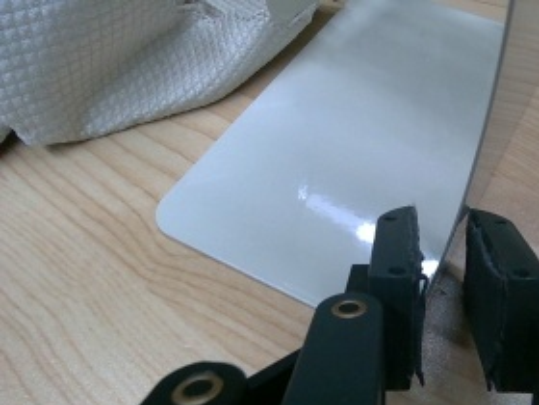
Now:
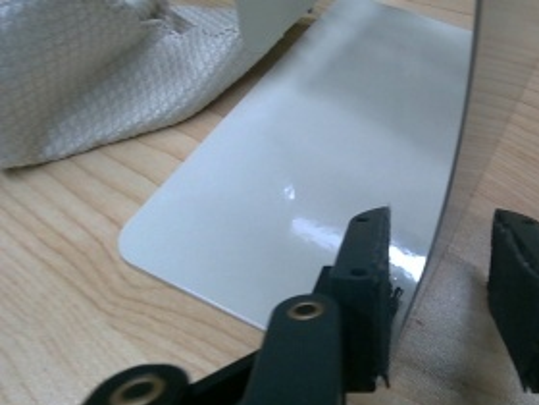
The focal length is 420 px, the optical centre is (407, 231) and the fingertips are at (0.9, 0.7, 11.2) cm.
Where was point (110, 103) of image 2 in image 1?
[147, 83]
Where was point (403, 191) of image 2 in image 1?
[426, 173]
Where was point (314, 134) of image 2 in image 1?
[340, 115]
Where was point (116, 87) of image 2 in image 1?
[153, 69]
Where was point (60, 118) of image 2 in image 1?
[101, 97]
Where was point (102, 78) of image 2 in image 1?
[140, 59]
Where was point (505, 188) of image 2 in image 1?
[525, 168]
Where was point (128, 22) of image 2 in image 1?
[166, 5]
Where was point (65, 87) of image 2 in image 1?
[107, 67]
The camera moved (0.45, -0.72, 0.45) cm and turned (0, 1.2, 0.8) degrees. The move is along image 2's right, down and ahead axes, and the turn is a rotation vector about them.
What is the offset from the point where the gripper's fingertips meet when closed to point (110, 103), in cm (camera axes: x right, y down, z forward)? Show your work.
Match in image 1: (147, 83)
Lens distortion: small
With the camera's turn undone = (147, 83) rotated by (0, -1.2, -0.8) degrees = (133, 85)
Shift in x = 133 − 110 = 23 px
Pixels from centre = 133 − 407 = -274 px
Depth = (focal length × move right − pixels from centre × move ahead) ÷ shift = (420 × 0.45 − (-274) × 0.45) ÷ 23 = (189 − (-123.3)) ÷ 23 = 312.3 ÷ 23 = 13.6 cm
Right of the camera = (x − centre x) × depth ÷ focal length = (110 − 407) × 13.6 ÷ 420 = -9.6 cm
Down from the camera = (y − centre y) × depth ÷ focal length = (103 − 231) × 13.6 ÷ 420 = -4.1 cm
Offset = (right, down, depth) − fingertips = (-9.6, -4.1, 13.6) − (0.9, 0.7, 11.2) = (-10.5, -4.8, 2.4) cm
If I closed now, would that point be between the fingertips? no
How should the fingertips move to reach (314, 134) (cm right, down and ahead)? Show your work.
Match in image 1: (340, 115)
Lens distortion: small
With the camera's turn undone = (340, 115) rotated by (0, -1.2, -0.8) degrees = (329, 116)
Shift in y = 116 − 134 = -18 px
Pixels from centre = 116 − 231 = -115 px
Depth = (focal length × move down − pixels from centre × move ahead) ÷ shift = (420 × (-0.72) − (-115) × 0.45) ÷ (-18) = (-302.4 − (-51.75)) ÷ (-18) = -250.65 ÷ (-18) = 13.9 cm
Right of the camera = (x − centre x) × depth ÷ focal length = (314 − 407) × 13.9 ÷ 420 = -3.1 cm
Down from the camera = (y − centre y) × depth ÷ focal length = (134 − 231) × 13.9 ÷ 420 = -3.2 cm
Offset = (right, down, depth) − fingertips = (-3.1, -3.2, 13.9) − (0.9, 0.7, 11.2) = (-4.0, -3.9, 2.7) cm
If I closed now, would that point be between the fingertips? no
